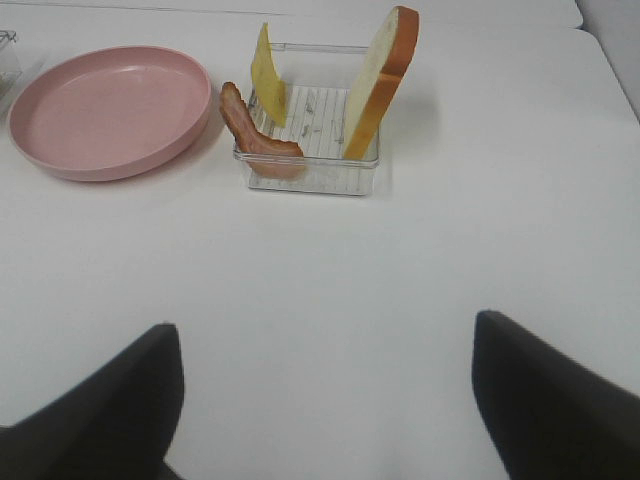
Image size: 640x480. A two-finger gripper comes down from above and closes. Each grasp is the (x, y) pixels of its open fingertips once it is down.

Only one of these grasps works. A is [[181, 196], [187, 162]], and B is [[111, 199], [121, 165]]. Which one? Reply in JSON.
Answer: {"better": "B", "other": "finger_hits_object"}

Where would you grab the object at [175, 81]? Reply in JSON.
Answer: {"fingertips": [[159, 119], [219, 142]]}

